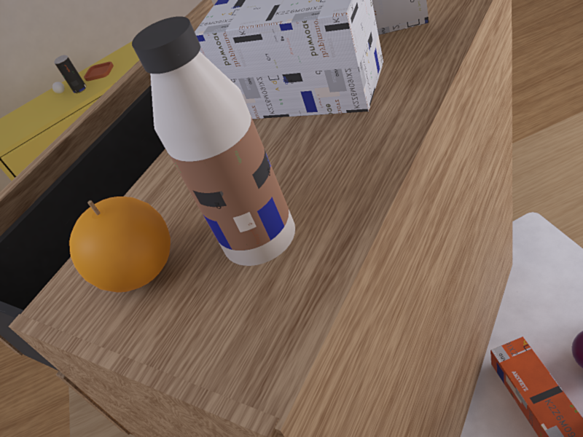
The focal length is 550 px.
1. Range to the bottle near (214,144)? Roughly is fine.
The depth is 281 mm.
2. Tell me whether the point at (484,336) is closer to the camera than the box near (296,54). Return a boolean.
false
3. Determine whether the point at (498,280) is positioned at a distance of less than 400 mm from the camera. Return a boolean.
false
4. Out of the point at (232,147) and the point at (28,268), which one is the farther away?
It's the point at (28,268).
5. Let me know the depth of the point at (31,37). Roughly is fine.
2472 mm from the camera.
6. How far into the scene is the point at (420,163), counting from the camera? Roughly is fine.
Looks like 385 mm.
